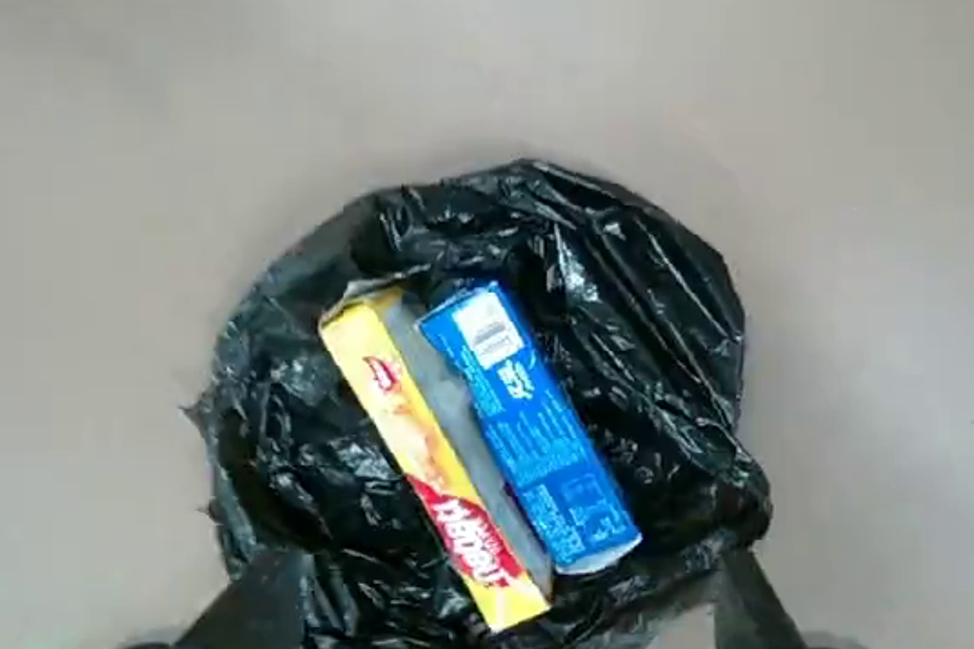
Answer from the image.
Prompt: Would pushing the blue pack near (549, 459) toward the yellow pack near (355, 329) send it rightward in this image? Return JSON.
Response: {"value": "no"}

Prompt: Sweeping across the picture rightward, which of the blue pack near (549, 459) or the yellow pack near (355, 329) gets touched last? Return JSON.
Response: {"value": "the blue pack"}

Prompt: If the image is covered over from the bottom upward, is the yellow pack near (355, 329) hidden before the blue pack near (549, 459)? Return JSON.
Response: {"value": "no"}

